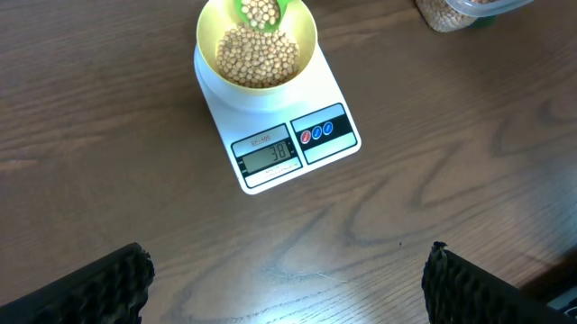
Operator: To point my fingers straight at the pale yellow bowl at pixel x=219, y=18, up or down in my image?
Robot: Go up to aim at the pale yellow bowl at pixel x=219, y=18.
Operator: How far must you still advance to be level with the display at pixel x=275, y=153 (cm)?
Robot: 23.3 cm along the approach axis.
Operator: Relative to the hand, does the display at pixel x=275, y=153 fall on the left or right?
Robot: For the display at pixel x=275, y=153, it's left.
